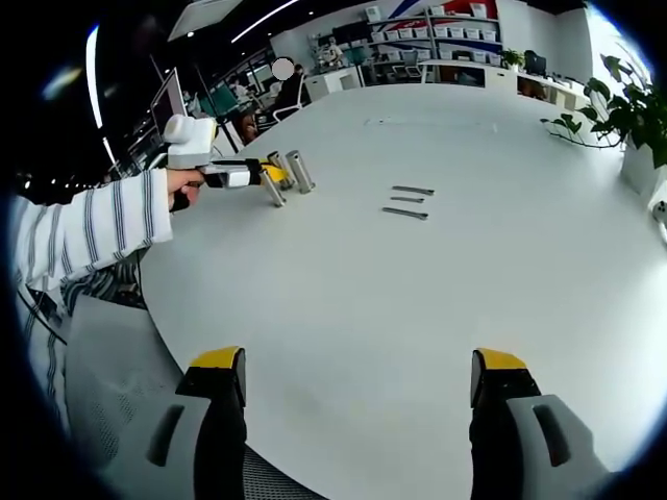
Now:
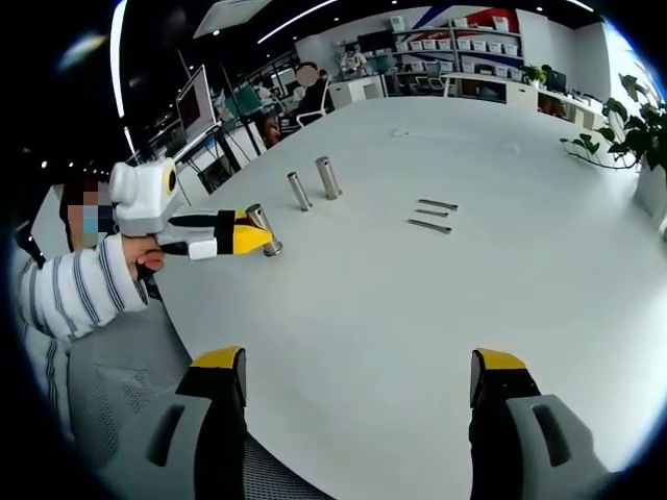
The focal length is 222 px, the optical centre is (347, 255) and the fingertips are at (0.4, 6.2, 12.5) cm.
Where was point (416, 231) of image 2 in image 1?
[391, 219]
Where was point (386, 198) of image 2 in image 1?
[359, 187]
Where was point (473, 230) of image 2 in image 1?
[451, 215]
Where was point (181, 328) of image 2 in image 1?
[167, 336]
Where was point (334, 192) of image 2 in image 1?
[306, 185]
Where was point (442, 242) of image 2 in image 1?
[419, 229]
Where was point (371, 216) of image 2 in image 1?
[345, 206]
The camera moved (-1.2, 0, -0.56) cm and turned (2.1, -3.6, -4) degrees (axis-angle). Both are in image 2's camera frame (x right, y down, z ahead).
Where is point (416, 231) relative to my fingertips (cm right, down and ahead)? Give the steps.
Same point in image 1: (391, 219)
Lens distortion: small
Corrected for the turn = (391, 219) rotated by (-2.1, 3.6, 4) degrees = (408, 230)
Disparity in x = 408 - 416 = -8 px, too small to triangulate
Depth by eye: about 24.1 cm
Right of the camera: about 7.7 cm
Down from the camera: about -2.7 cm
Offset = (right, down, depth) - fingertips = (7.7, -2.7, 24.1) - (0.4, 6.2, 12.5) = (7.3, -8.9, 11.6) cm
If I closed now, would that point be between the fingertips? no
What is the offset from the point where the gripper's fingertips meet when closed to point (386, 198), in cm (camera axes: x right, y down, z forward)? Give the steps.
Same point in image 1: (359, 187)
Lens distortion: small
Corrected for the turn = (359, 187) rotated by (-2.1, 3.6, 4) degrees = (377, 197)
Disparity in x = 377 - 386 = -9 px, too small to triangulate
Depth by eye: about 29.7 cm
Right of the camera: about 5.3 cm
Down from the camera: about -7.9 cm
Offset = (right, down, depth) - fingertips = (5.3, -7.9, 29.7) - (0.4, 6.2, 12.5) = (4.9, -14.1, 17.2) cm
If I closed now, would that point be between the fingertips? no
